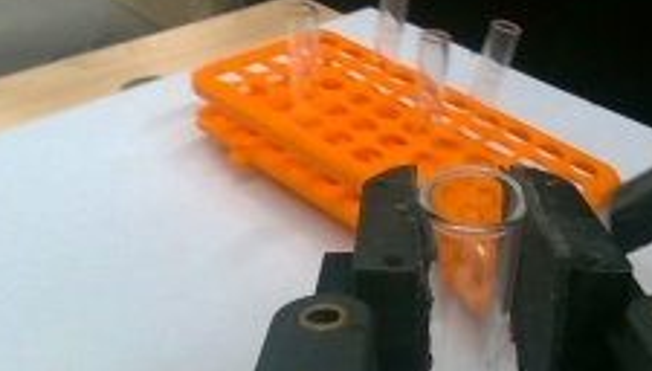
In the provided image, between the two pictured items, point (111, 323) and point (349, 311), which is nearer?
point (349, 311)

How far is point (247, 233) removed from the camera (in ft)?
1.171

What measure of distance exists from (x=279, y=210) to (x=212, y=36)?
0.286m

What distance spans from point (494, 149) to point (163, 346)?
0.679 ft

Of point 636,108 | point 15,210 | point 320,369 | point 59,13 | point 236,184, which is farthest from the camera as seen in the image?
point 59,13

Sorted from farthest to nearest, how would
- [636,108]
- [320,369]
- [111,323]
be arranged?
[636,108]
[111,323]
[320,369]

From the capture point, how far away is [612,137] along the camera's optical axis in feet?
1.550

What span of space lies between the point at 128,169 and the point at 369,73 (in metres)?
0.162

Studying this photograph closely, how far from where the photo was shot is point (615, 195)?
0.189 m

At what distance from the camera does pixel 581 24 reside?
108.2cm

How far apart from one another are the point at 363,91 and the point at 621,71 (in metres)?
0.829

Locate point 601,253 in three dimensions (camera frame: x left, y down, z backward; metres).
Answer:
(-0.036, 0.009, -0.078)

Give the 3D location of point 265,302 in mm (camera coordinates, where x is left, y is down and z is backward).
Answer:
(29, 58, -316)

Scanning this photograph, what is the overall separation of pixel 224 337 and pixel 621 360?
0.245m

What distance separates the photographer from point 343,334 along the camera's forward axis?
6.9 centimetres

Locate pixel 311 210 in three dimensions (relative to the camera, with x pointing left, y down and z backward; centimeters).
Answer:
(0.7, 1.5, -37.6)

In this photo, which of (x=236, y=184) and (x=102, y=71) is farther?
(x=102, y=71)

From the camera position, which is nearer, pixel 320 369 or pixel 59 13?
pixel 320 369

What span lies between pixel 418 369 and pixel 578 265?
2.5cm

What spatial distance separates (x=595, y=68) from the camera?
42.82 inches

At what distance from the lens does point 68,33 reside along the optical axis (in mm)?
2085

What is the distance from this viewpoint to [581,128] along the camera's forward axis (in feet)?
1.573

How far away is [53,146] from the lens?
407 millimetres
